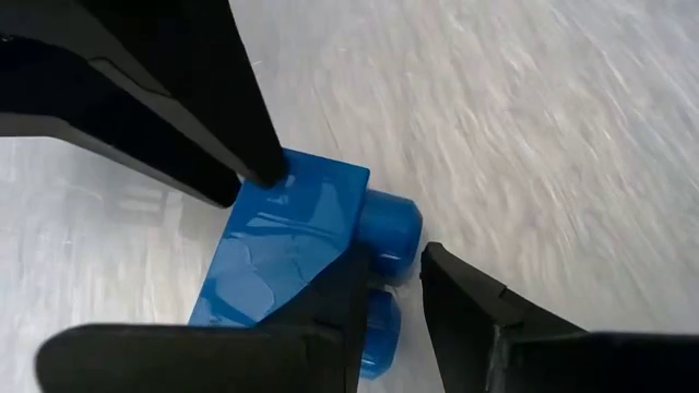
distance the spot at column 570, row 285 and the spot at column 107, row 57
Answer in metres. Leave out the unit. 0.146
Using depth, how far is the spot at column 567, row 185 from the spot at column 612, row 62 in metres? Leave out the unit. 0.061
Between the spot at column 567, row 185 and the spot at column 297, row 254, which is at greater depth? spot at column 567, row 185
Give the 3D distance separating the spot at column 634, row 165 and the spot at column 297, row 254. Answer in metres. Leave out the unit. 0.126
